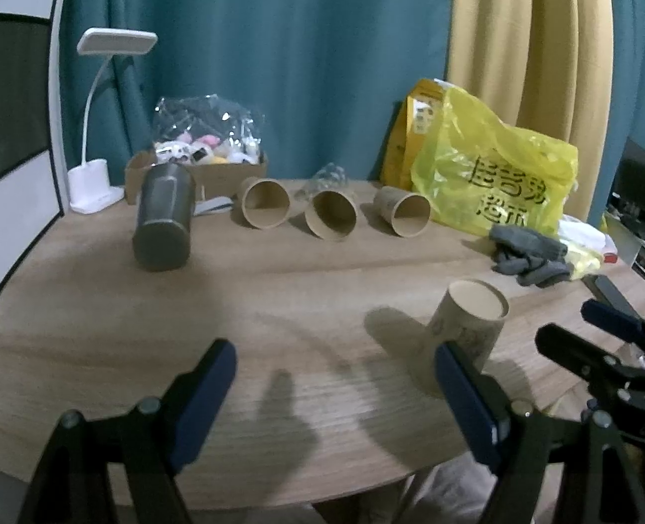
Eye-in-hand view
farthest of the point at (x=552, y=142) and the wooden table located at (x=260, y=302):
the point at (x=552, y=142)
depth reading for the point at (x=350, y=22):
0.471 meters
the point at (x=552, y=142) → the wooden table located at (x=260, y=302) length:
0.511 meters
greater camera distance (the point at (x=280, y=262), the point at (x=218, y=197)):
the point at (x=218, y=197)
